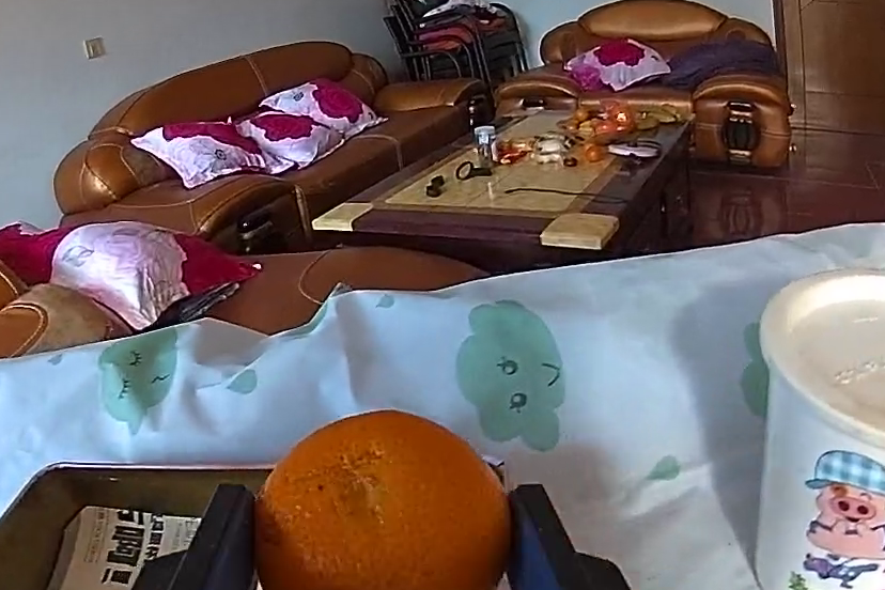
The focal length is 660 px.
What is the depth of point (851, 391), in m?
0.14
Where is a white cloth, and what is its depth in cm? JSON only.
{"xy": [649, 354], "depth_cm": 25.4}
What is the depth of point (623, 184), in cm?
156.6
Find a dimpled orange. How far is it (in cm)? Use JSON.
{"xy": [382, 523], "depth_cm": 10.2}
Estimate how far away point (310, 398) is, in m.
0.27
